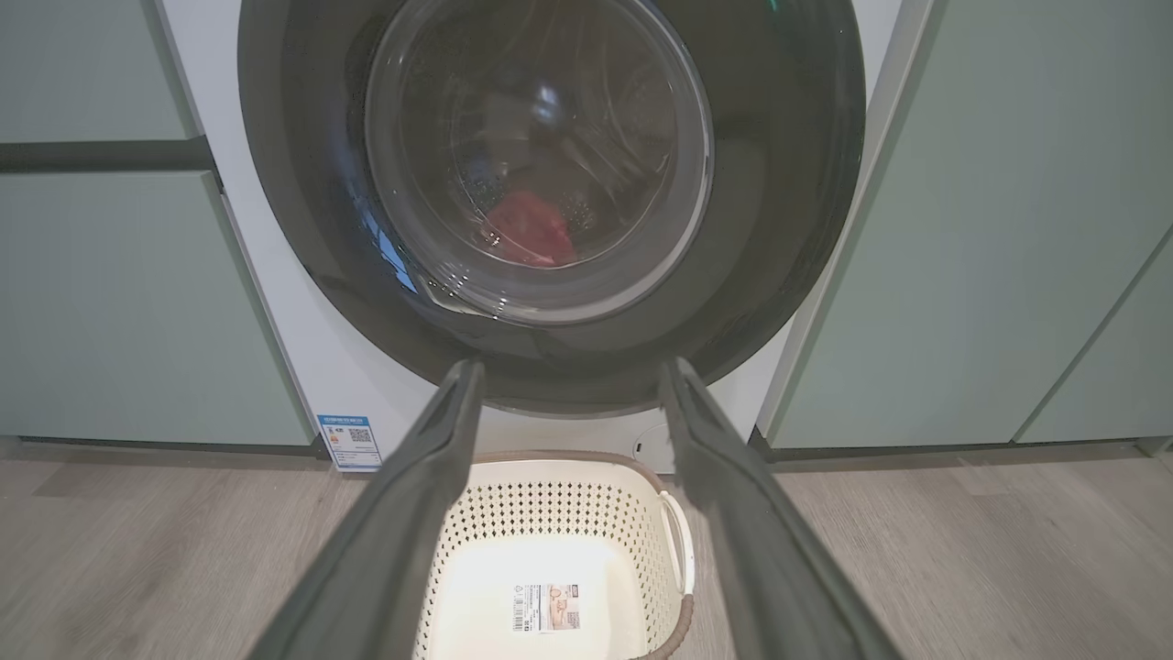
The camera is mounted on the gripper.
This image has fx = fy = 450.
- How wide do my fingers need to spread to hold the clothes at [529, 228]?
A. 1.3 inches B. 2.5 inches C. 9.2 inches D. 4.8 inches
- B
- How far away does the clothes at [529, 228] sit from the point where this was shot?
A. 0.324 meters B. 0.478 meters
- B
